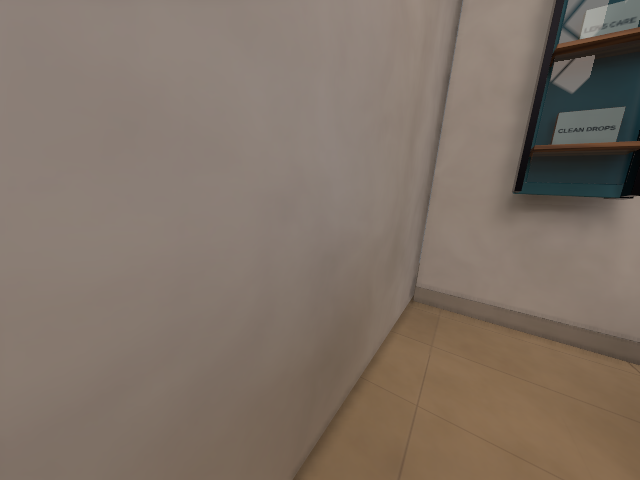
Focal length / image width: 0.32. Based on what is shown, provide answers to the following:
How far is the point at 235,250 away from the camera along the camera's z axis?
0.309 metres

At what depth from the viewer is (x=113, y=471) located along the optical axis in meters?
0.228

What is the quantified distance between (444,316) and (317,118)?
163.0 centimetres

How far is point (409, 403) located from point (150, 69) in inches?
42.68

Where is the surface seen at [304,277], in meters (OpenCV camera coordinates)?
(-0.032, 0.077, 0.464)

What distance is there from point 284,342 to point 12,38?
0.459 metres

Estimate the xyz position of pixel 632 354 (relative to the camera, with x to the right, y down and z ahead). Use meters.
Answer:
(1.672, 0.613, 1.214)

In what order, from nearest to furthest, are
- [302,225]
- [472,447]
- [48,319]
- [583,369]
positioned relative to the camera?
[48,319]
[302,225]
[472,447]
[583,369]

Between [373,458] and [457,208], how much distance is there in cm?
151.6

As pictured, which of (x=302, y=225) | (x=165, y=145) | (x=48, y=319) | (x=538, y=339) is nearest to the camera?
(x=48, y=319)

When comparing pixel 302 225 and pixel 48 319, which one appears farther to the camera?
pixel 302 225

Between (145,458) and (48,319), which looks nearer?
(48,319)

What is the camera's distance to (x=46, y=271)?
16.9cm

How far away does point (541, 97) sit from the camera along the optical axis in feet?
3.693

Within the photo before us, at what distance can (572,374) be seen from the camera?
107.8cm

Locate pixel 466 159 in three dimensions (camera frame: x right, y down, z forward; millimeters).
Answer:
(999, -549, 1548)

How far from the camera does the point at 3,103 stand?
0.468ft

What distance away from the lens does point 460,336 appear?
4.354 feet

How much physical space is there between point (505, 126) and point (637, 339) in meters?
1.369

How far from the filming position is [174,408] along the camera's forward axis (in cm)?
27.2

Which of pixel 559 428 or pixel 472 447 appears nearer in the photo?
pixel 472 447

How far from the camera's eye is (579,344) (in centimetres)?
131.9

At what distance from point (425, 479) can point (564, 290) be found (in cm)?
143.0
